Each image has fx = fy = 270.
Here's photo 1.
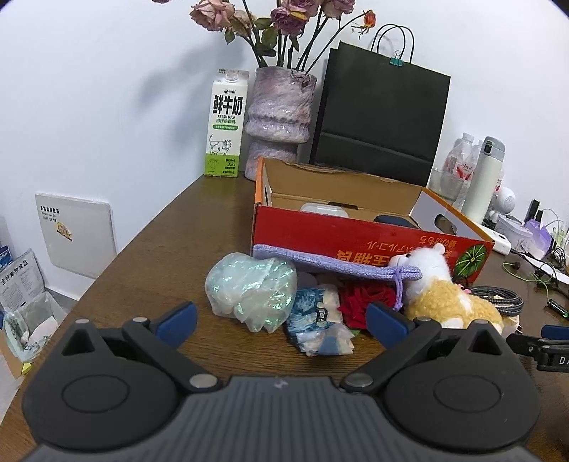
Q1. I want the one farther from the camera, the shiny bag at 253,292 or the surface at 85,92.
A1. The surface at 85,92

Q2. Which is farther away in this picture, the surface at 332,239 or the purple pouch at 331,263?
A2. The surface at 332,239

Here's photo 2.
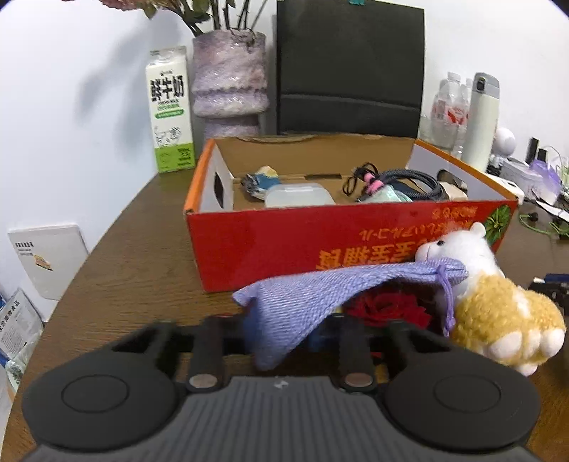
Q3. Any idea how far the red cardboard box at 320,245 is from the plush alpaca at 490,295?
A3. 121 mm

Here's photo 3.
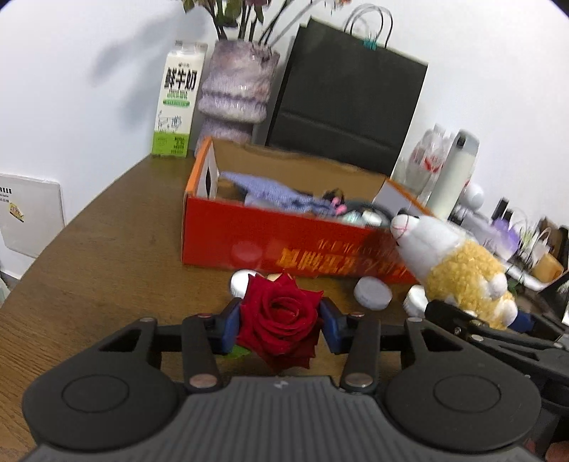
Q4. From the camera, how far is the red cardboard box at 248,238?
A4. 227 mm

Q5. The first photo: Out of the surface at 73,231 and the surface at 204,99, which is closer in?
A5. The surface at 204,99

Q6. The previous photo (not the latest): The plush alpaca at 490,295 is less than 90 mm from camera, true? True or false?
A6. False

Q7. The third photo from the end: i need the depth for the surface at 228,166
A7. 551 mm

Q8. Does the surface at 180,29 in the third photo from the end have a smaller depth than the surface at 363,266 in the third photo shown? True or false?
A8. False

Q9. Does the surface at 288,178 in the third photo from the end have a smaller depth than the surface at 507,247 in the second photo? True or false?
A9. False

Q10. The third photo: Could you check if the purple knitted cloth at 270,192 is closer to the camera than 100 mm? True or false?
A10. False

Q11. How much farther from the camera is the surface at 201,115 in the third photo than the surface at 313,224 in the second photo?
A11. 303 mm

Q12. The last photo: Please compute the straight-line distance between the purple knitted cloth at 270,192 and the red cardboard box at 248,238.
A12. 84 mm

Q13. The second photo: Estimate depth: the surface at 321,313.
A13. 104 mm

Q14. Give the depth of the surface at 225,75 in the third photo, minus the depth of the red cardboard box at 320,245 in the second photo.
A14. 203 mm

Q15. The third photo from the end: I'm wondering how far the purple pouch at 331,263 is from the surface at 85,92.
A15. 852 mm

